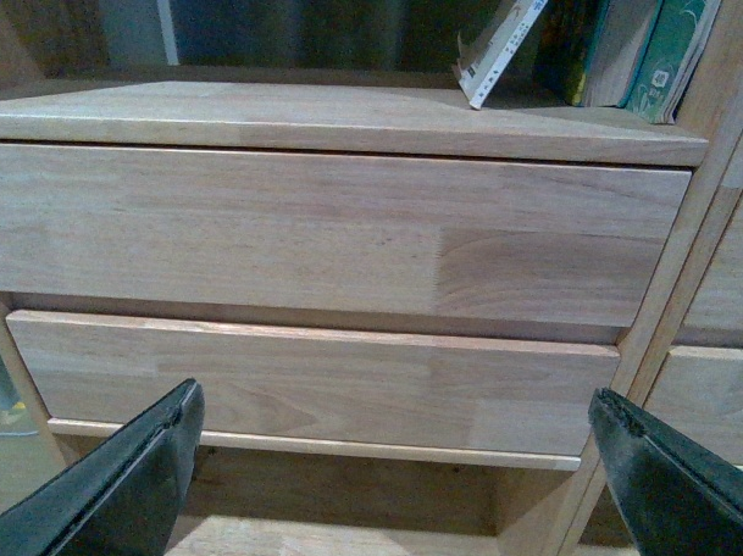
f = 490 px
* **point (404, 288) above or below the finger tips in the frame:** above
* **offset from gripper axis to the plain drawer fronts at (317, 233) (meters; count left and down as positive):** 0.034, 0.074
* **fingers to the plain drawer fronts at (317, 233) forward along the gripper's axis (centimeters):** 27.2
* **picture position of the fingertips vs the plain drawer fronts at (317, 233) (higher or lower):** lower
